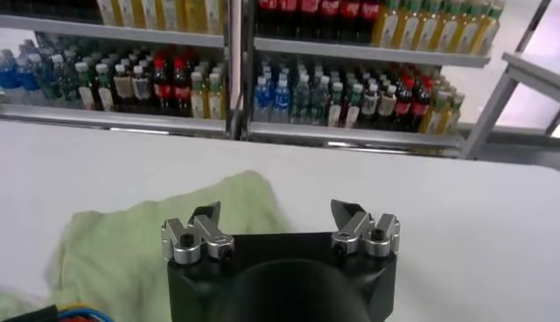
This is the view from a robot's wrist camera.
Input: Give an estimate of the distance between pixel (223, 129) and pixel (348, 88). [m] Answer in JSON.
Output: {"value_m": 0.519}
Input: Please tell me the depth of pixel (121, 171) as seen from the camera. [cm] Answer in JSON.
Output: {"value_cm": 27.8}
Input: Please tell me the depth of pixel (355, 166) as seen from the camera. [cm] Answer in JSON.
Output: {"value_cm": 32.2}
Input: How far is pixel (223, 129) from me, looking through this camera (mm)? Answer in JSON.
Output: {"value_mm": 1105}
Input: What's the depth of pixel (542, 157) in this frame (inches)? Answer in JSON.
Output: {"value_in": 74.2}
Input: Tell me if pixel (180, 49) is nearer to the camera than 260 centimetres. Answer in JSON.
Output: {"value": true}
